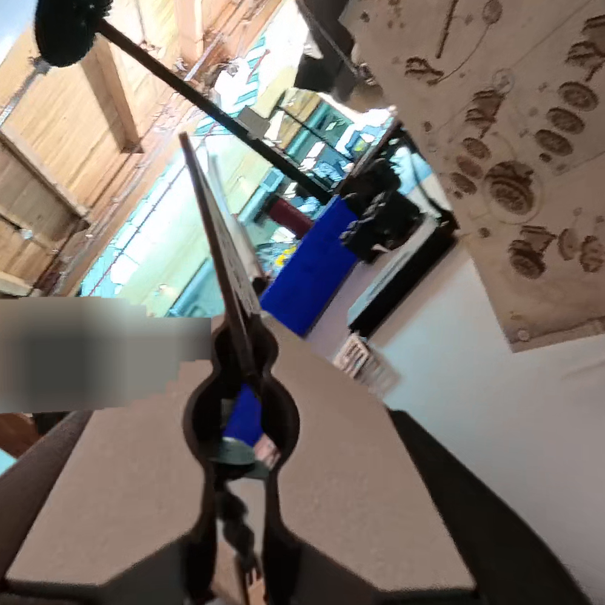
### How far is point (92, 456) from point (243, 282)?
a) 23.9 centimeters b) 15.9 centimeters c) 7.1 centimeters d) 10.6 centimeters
c) 7.1 centimeters

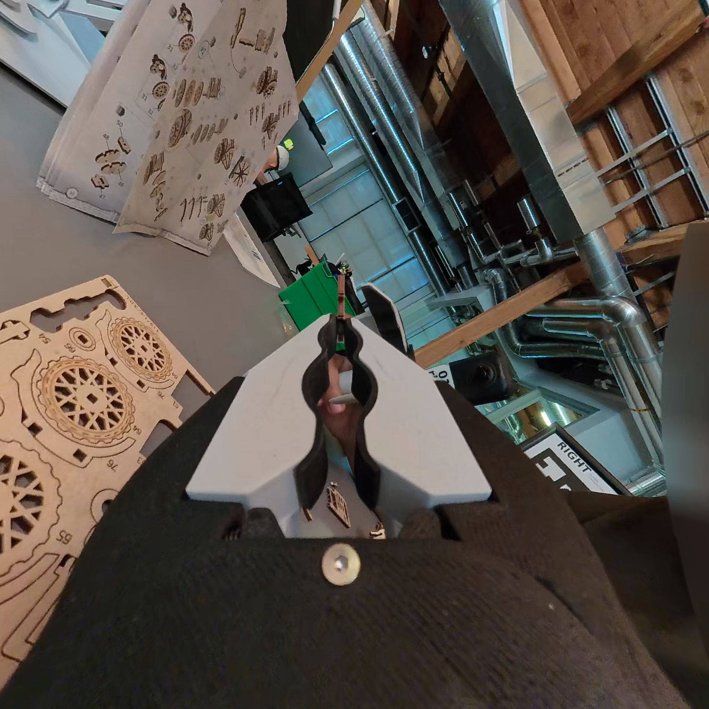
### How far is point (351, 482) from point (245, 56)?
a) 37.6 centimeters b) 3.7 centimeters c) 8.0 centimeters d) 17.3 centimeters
a) 37.6 centimeters

